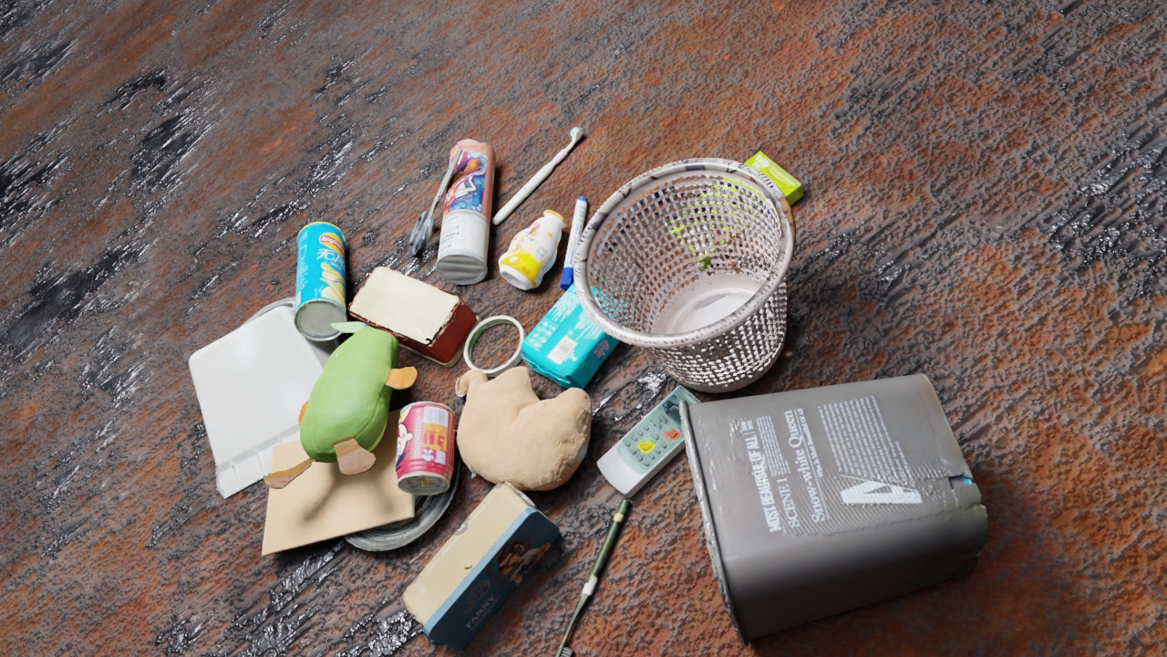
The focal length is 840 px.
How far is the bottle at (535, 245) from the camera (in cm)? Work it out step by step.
Opposite edges: (559, 213), (511, 284)
Physical span across the line of sight ≈ 11.4 cm
Span in the image = √((559 − 511)² + (284 − 213)²) = 86 px
Depth = focal length × physical span / span in the image = 840 × 11.4 / 86 = 111.3 cm
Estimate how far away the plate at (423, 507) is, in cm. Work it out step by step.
Opposite edges: (345, 540), (459, 461)
Physical span across the line of sight ≈ 17.1 cm
Span in the image = √((459 − 345)² + (540 − 461)²) = 139 px
Depth = focal length × physical span / span in the image = 840 × 17.1 / 139 = 103.3 cm
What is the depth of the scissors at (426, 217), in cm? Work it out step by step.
Opposite edges: (460, 148), (411, 254)
Physical span across the line of sight ≈ 16.9 cm
Span in the image = √((460 − 411)² + (254 − 148)²) = 117 px
Depth = focal length × physical span / span in the image = 840 × 16.9 / 117 = 121.3 cm
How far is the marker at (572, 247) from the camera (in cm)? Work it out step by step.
Opposite edges: (583, 196), (565, 289)
Physical span across the line of sight ≈ 12.8 cm
Span in the image = √((583 − 565)² + (289 − 196)²) = 95 px
Depth = focal length × physical span / span in the image = 840 × 12.8 / 95 = 113.2 cm
